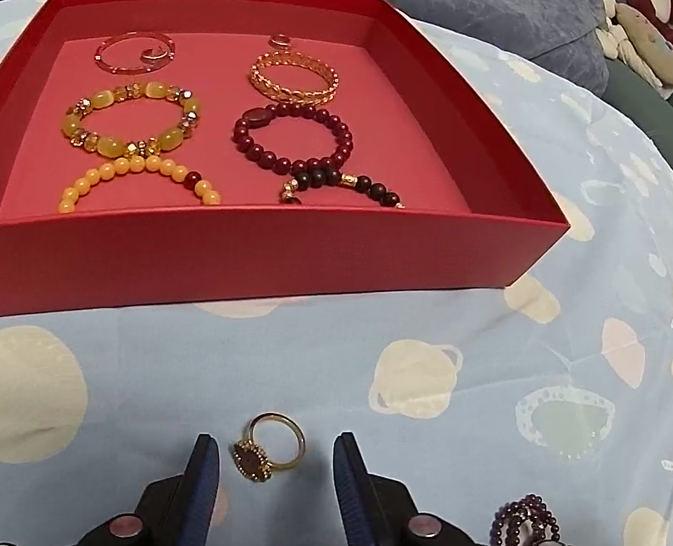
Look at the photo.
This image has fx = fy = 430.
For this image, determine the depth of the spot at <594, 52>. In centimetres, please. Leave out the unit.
99.1

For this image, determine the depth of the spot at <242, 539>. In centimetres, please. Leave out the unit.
10.8

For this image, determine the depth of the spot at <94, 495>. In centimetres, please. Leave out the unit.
10.1

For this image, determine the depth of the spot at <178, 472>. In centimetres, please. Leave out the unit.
11.4

